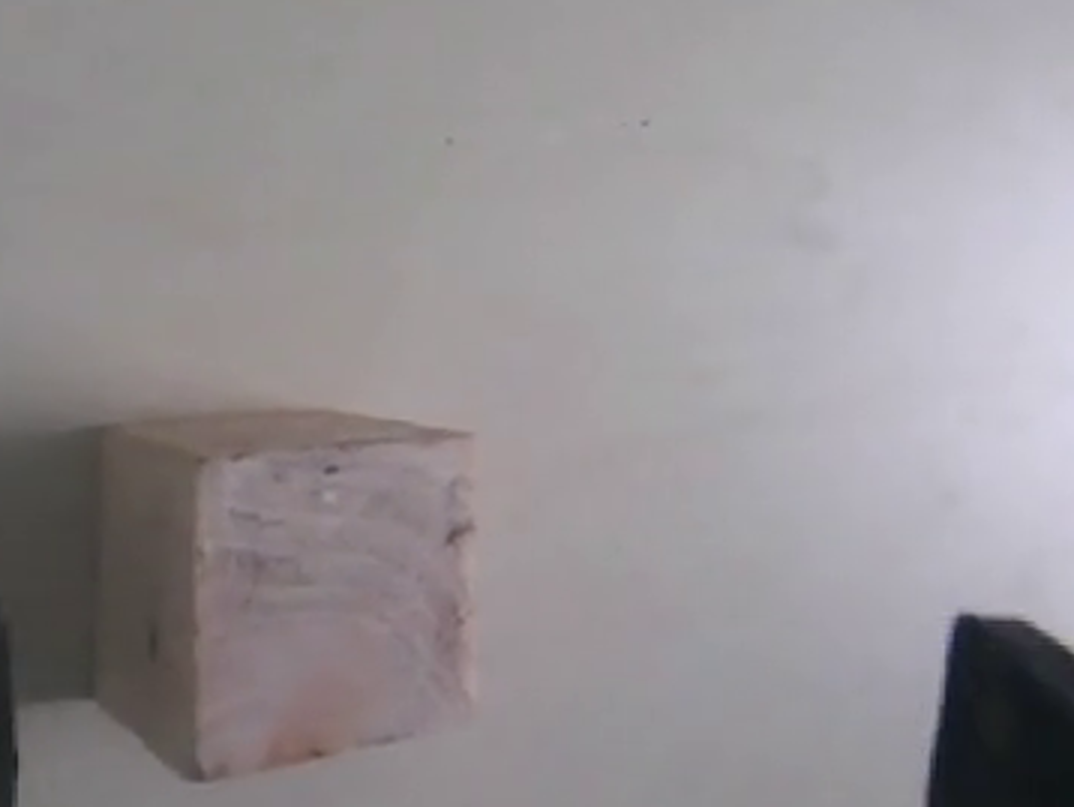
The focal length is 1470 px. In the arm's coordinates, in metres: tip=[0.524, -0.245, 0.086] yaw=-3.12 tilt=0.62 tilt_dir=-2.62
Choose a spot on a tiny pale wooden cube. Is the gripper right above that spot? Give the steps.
Tiny pale wooden cube: pixel (286, 547)
Spot straight below the gripper: (183, 546)
Gap right in the image ≈ 0.012 m
Gap up in the image ≈ 0.000 m
Image right, in the arm's axes = (cos(yaw), sin(yaw)) = (cos(-3.12), sin(-3.12)) = (-1.000, -0.022)
Image up, in the arm's axes = (-sin(yaw), cos(yaw)) = (0.022, -1.000)
Move = gap right × image right + gap up × image up = 0.012 × (-1.000, -0.022) + 0.000 × (0.022, -1.000) = (-0.012, 0.000) m
Target = tip + move = (0.524, -0.245) + (-0.012, 0.000) = (0.512, -0.245) m
Distance to move = √((-0.012)² + 0.000²) = 0.012 m
Lined up (within 0.02 m)? 0.012 < 0.02, so yes
